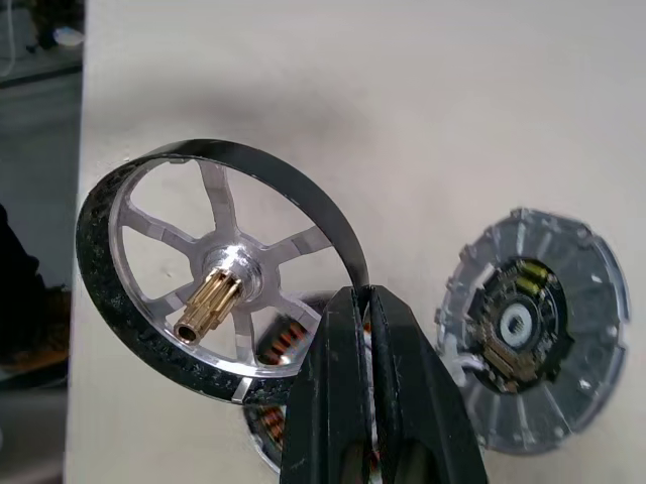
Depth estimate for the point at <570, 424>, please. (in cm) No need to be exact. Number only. 11
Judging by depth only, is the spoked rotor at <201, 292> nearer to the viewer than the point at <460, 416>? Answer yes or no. no
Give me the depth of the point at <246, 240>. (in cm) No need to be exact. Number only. 11
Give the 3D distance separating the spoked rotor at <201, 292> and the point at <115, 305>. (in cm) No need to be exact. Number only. 4
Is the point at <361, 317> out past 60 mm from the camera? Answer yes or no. yes
